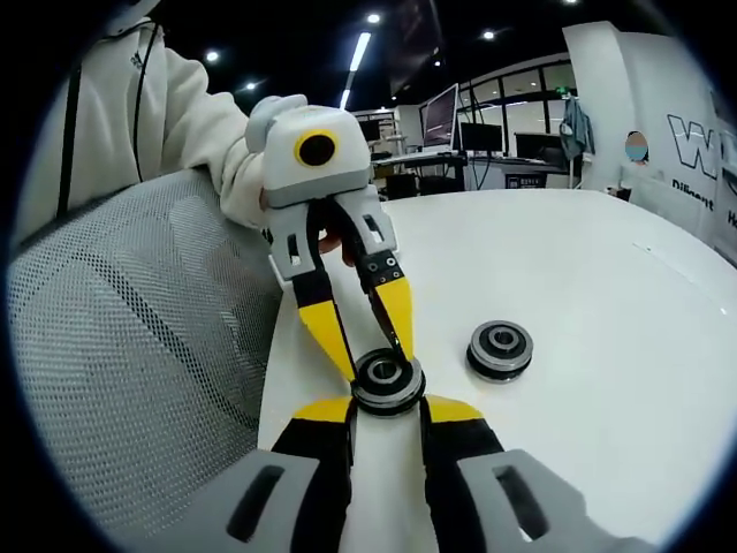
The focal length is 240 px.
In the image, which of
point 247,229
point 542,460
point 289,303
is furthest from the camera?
point 247,229

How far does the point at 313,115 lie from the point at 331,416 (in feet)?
0.54

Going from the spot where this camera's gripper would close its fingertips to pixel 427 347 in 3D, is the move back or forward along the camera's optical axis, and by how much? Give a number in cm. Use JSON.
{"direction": "forward", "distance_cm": 4.2}

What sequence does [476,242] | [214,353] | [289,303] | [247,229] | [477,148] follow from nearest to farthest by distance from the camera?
1. [214,353]
2. [289,303]
3. [247,229]
4. [476,242]
5. [477,148]

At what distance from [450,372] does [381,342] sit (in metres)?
0.06

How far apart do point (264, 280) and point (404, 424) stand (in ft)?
0.77

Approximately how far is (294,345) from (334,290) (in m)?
0.08

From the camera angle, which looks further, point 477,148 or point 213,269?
point 477,148

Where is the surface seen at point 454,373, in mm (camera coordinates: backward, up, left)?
(-143, -58, -47)

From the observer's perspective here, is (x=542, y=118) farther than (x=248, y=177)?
Yes

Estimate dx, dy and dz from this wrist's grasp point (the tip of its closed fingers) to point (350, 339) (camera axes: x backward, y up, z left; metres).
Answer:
(-0.060, 0.018, 0.027)

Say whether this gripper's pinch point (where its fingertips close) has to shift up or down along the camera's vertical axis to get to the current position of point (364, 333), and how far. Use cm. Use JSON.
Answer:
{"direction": "up", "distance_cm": 2.2}

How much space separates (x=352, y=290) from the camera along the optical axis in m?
0.25

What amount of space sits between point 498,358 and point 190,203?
306mm

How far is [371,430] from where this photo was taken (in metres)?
0.12

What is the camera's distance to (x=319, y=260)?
154 mm

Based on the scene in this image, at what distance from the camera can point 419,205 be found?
52.4cm

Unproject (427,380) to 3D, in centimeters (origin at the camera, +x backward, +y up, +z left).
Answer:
(-14.2, -6.1, -3.0)

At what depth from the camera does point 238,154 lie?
217 millimetres

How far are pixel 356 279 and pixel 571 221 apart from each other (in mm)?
432

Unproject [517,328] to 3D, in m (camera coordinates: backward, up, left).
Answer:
(-0.140, -0.030, -0.090)

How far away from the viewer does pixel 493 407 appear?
0.12 meters

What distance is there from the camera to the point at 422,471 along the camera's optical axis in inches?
3.60

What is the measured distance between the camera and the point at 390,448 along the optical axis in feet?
0.35

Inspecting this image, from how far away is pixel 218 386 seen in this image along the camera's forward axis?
0.14m

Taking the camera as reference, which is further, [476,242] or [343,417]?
[476,242]

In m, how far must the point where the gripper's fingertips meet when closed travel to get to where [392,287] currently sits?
0.06
